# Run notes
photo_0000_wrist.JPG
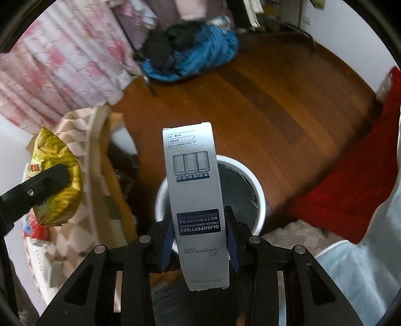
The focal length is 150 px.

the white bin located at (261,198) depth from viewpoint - 31.3 cm
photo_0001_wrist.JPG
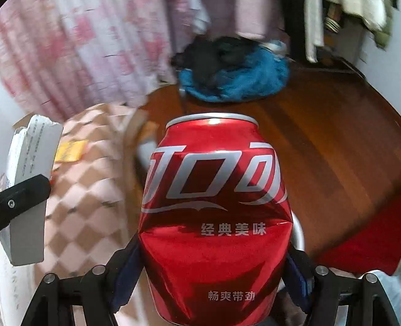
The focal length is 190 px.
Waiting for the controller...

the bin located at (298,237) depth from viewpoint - 35.8 cm
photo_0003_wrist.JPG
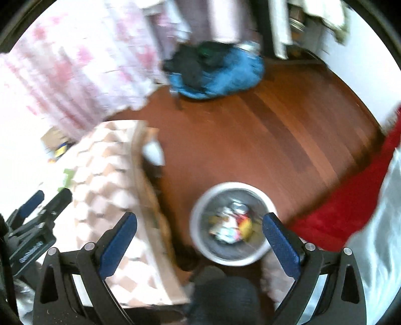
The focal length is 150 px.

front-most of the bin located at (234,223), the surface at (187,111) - The bin located at (234,223)
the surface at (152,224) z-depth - 38.6 cm
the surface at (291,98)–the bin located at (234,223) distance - 91.0 cm
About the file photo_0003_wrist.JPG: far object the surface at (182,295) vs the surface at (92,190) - The surface at (92,190)
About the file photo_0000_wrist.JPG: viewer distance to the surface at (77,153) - 30.7 cm
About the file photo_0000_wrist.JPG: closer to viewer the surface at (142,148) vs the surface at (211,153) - The surface at (211,153)
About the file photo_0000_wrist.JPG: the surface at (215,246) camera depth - 9.5 cm
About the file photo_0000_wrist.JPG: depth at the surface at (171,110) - 79.4 cm
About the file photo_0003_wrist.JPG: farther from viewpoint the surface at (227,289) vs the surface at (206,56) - The surface at (206,56)
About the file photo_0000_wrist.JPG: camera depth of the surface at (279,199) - 54.9 cm
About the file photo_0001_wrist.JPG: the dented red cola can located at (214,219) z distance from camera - 8.0 cm
